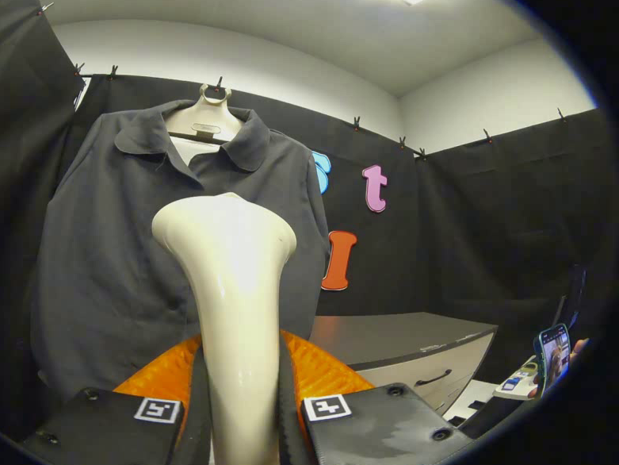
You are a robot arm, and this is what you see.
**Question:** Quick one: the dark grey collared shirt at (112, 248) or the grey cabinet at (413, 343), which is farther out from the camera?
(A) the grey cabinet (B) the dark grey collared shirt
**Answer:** A

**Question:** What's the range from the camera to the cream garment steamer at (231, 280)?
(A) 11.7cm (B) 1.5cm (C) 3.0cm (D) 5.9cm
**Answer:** A

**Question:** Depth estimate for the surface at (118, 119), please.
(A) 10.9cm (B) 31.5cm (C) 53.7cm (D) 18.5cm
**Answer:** B

